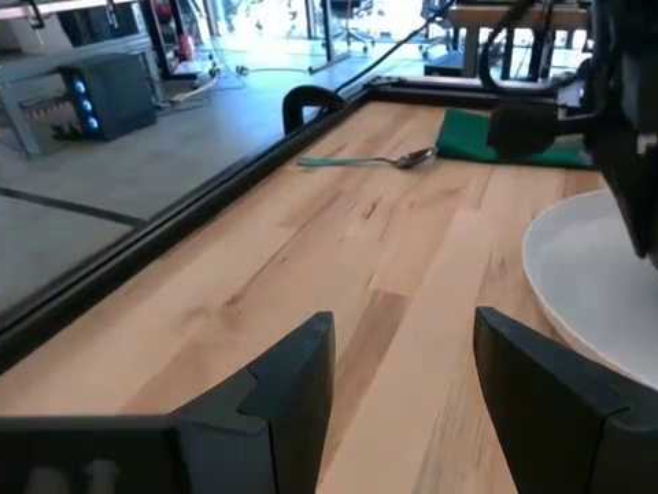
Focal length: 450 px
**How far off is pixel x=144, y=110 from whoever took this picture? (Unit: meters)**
Close to 3.539 meters.

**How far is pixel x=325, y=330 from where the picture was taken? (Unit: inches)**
That's 3.7 inches.

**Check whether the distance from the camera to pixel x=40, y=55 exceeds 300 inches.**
no

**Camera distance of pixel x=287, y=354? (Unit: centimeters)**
About 8.0 centimeters from the camera.

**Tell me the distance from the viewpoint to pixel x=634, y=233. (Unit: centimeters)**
Its depth is about 27.5 centimeters.

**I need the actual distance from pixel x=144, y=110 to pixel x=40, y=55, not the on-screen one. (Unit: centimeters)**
Straight line: 71.0 centimeters.

